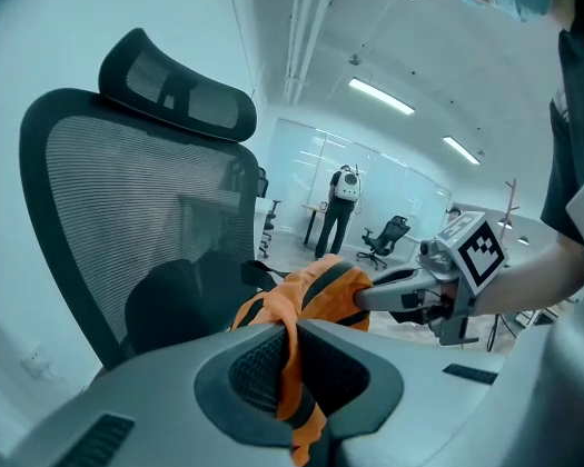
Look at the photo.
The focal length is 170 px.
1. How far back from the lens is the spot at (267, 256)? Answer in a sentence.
The spot at (267, 256) lies at roughly 2.39 m from the camera.
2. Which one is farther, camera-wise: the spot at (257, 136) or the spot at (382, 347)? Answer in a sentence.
In terms of distance to the camera, between the spot at (257, 136) and the spot at (382, 347) the larger belongs to the spot at (257, 136).
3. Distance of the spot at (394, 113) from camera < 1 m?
No
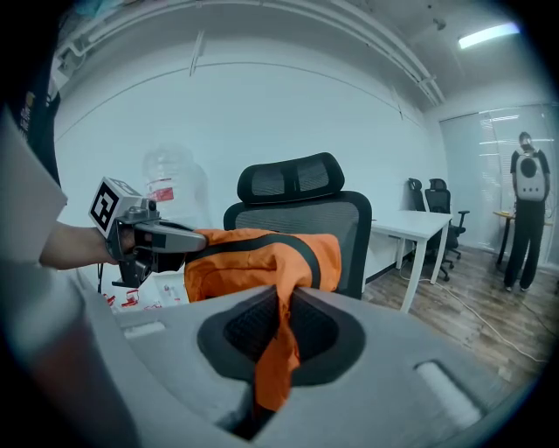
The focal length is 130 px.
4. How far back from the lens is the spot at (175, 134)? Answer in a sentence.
The spot at (175, 134) lies at roughly 0.63 m from the camera.
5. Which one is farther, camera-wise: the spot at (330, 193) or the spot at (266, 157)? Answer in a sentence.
In terms of distance to the camera, between the spot at (330, 193) and the spot at (266, 157) the larger belongs to the spot at (266, 157).
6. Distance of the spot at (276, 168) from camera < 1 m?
Yes
